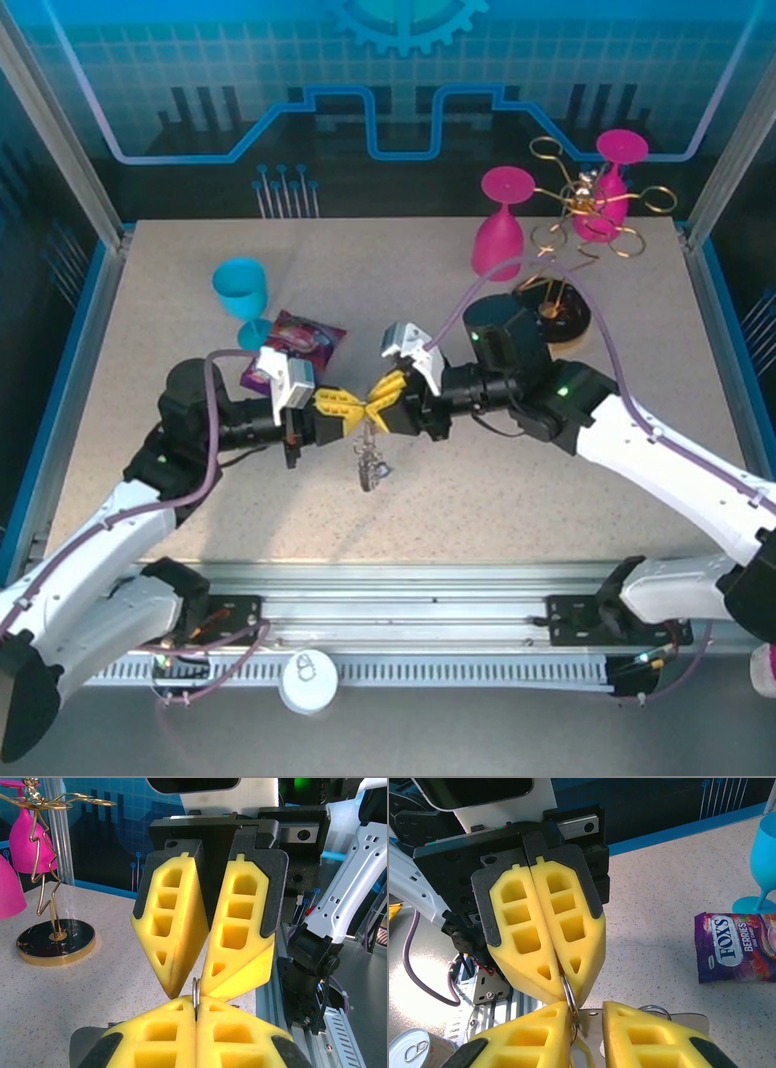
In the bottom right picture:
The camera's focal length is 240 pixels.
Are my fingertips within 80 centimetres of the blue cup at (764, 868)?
yes
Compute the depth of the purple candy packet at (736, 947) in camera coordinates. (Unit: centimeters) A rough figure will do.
approx. 36 centimetres
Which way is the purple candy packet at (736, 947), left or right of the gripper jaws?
right
